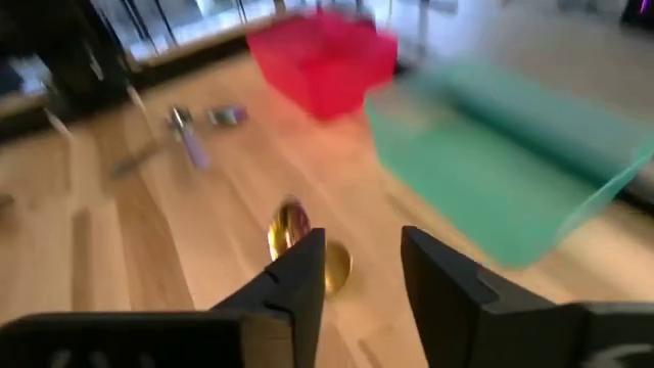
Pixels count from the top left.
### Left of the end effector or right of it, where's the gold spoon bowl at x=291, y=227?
Left.

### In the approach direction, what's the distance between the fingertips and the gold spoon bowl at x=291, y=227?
137 millimeters.

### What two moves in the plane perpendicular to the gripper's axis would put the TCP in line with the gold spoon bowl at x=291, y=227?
44 millimeters left, 67 millimeters down.

